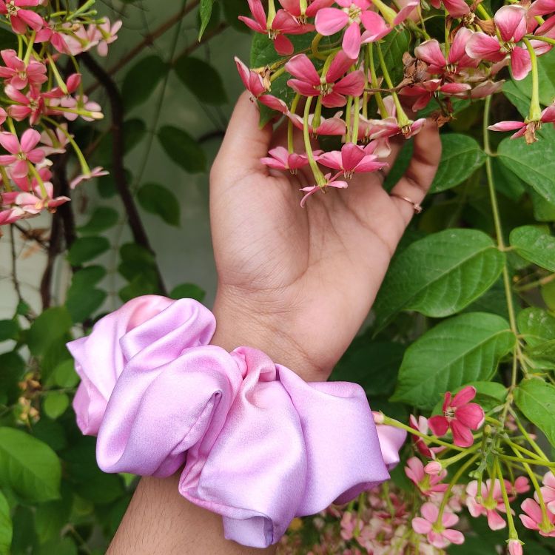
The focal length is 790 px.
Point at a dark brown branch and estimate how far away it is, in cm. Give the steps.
Location: (118, 157)
Edge pixels: (89, 55), (163, 292)
Size in the image = √((163 - 89)² + (292 - 55)²) = 248 px
True size ≈ 16.2 cm
Distance = focal length · true size / size in the image = 790 · 16.2 / 248 = 51.6 cm
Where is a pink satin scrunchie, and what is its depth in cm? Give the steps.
Location: (224, 419)
Edge pixels: (67, 345), (375, 485)
Size in the image = √((375 - 67)² + (485 - 345)²) = 338 px
True size ≈ 13.5 cm
Distance = focal length · true size / size in the image = 790 · 13.5 / 338 = 31.6 cm
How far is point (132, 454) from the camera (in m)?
0.31
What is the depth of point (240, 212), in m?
0.35
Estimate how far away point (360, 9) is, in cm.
25.7
